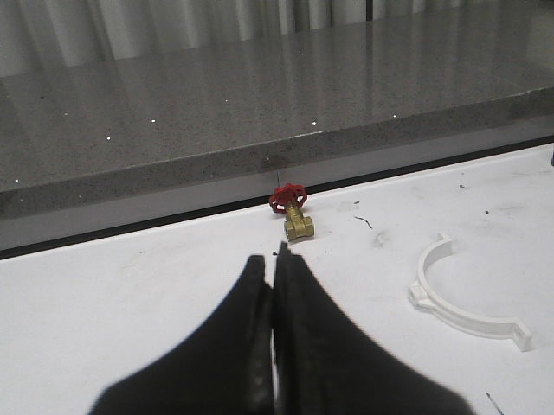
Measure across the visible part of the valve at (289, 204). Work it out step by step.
Physical size ≈ 7.2 cm
Edges: (285, 185), (296, 238)
Size in pixels = √((296 - 285)² + (238 - 185)²) = 54 px
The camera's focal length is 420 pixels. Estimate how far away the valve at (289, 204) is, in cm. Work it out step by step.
Distance from the camera = focal length × physical size / size in pixels = 420 × 7.2 / 54 = 56.0 cm
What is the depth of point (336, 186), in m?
0.63
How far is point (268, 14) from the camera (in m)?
1.11
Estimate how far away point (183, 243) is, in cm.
55.0
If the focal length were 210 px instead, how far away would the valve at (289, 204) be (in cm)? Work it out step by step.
Distance from the camera = focal length × physical size / size in pixels = 210 × 7.2 / 54 = 28.0 cm
